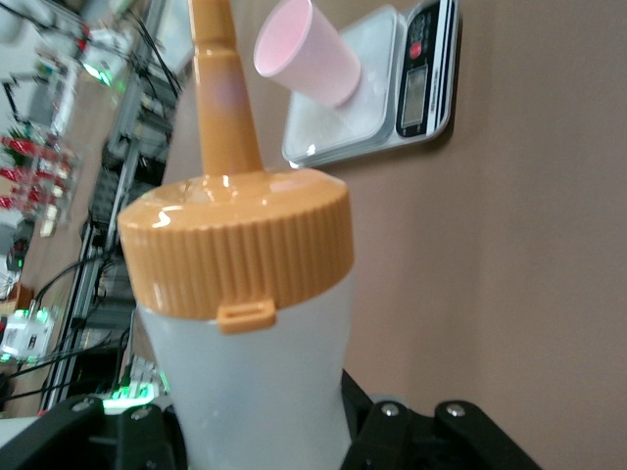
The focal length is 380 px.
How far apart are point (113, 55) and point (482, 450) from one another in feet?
5.400

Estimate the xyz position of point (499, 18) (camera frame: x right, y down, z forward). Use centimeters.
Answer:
(15.9, -19.0, 32.7)

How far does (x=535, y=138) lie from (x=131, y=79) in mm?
1421

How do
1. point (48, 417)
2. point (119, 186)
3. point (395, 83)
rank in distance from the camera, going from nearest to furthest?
point (48, 417) → point (395, 83) → point (119, 186)

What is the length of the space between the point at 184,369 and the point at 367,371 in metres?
0.275

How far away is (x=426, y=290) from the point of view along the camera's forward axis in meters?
0.314

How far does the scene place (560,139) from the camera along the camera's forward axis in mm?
268

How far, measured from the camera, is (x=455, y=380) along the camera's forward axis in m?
0.280

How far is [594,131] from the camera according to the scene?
254 mm

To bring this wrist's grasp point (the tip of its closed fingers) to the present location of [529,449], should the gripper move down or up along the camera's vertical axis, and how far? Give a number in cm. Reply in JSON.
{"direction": "down", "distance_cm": 7.5}

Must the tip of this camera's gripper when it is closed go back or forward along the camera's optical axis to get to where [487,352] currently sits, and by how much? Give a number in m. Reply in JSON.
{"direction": "forward", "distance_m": 0.105}

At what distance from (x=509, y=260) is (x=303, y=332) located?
23.6 cm

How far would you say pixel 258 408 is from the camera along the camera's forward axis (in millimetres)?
91

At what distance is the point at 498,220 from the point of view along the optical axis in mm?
286

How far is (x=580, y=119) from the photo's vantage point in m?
0.262

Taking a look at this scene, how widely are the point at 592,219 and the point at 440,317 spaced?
12.4 centimetres

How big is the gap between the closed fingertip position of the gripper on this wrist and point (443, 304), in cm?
17.7

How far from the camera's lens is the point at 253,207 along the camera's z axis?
7.7 cm

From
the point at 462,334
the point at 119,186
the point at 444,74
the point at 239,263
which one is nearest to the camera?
the point at 239,263

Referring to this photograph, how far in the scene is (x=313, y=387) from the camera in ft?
0.318

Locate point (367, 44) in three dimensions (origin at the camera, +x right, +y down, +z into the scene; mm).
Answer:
(53, -197, 386)

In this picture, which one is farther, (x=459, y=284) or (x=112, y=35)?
(x=112, y=35)

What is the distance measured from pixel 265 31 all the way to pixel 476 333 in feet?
1.079

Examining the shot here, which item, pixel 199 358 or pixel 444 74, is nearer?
pixel 199 358

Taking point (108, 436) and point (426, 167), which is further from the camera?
point (426, 167)

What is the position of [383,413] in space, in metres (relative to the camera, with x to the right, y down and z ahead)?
(0.019, 0.050, 0.107)

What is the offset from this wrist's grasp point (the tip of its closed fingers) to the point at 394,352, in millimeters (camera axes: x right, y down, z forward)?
(77, 39, 158)
